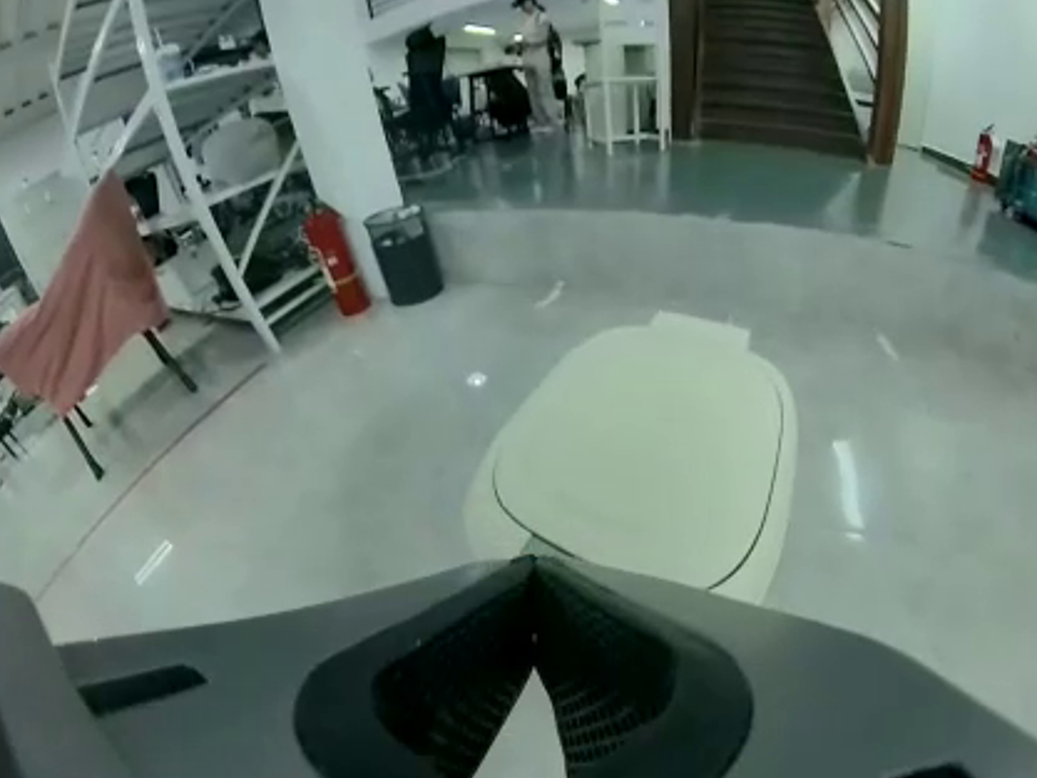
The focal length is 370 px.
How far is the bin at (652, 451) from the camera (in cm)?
27.2
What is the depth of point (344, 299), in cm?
133.4
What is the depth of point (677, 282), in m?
1.109
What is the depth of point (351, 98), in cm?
106.5
